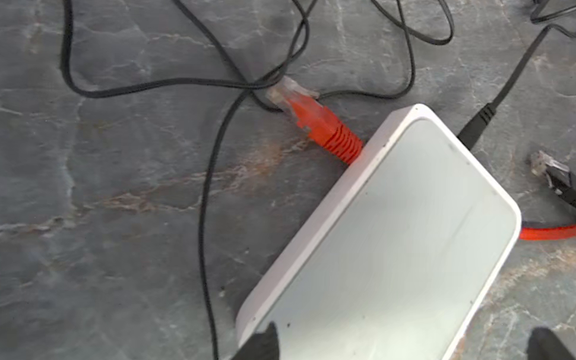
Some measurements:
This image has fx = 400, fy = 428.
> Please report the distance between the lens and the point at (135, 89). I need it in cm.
16.1 cm.
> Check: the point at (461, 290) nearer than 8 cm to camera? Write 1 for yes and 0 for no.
0
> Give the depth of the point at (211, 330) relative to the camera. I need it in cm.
16.2 cm.
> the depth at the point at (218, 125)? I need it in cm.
16.5 cm.
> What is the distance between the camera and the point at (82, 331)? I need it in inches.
6.2 in.
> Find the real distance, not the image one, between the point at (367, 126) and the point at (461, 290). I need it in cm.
7.4 cm.
